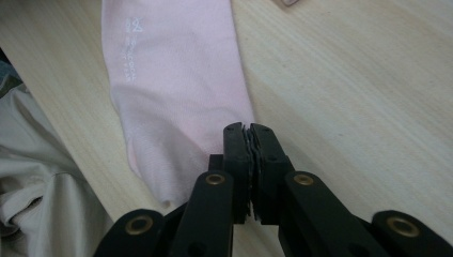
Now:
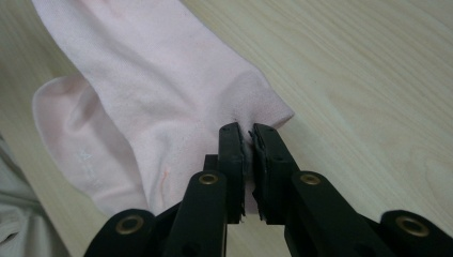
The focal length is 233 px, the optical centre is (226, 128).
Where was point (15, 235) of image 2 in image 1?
[41, 198]
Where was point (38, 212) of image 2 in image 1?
[66, 170]
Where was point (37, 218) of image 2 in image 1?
[65, 177]
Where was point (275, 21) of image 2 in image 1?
out of view
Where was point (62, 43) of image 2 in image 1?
out of view
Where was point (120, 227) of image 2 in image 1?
on the gripper
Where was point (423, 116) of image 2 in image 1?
out of view
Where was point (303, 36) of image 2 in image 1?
out of view
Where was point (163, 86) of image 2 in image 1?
out of view
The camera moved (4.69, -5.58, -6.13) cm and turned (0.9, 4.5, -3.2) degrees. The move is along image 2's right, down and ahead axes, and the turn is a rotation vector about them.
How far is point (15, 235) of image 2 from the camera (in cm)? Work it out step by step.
In image 1: (41, 198)
Lens distortion: small
Without the rotation = (41, 198) rotated by (-0.9, -4.5, 3.2) degrees = (4, 195)
Parallax in y = 195 − 235 = -40 px
Pixels from centre = 195 − 128 = 67 px
Depth = (focal length × move down − pixels from centre × move ahead) / parallax = (233 × (-5.58) − 67 × (-6.13)) / (-40) = (-1300.14 − (-410.71)) / (-40) = -889.43 / (-40) = 22.2 cm
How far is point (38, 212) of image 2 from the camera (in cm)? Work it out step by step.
In image 1: (66, 170)
Lens distortion: small
Without the rotation = (66, 170) rotated by (-0.9, -4.5, 3.2) degrees = (35, 166)
Parallax in y = 166 − 212 = -46 px
Pixels from centre = 166 − 128 = 38 px
Depth = (focal length × move down − pixels from centre × move ahead) / parallax = (233 × (-5.58) − 38 × (-6.13)) / (-46) = (-1300.14 − (-232.94)) / (-46) = -1067.2 / (-46) = 23.2 cm
